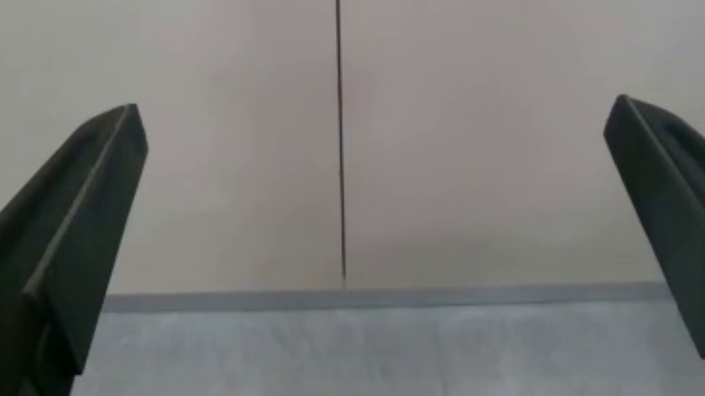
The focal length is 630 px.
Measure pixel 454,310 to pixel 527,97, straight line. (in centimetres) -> Around 37.9 cm.
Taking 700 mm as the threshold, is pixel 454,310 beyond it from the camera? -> Yes.
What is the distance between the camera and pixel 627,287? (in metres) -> Around 0.878 m.
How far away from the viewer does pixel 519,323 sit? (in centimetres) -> Around 86.7 cm.
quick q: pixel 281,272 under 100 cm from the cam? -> Yes.
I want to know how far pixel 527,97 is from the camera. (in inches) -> Around 23.6 in.
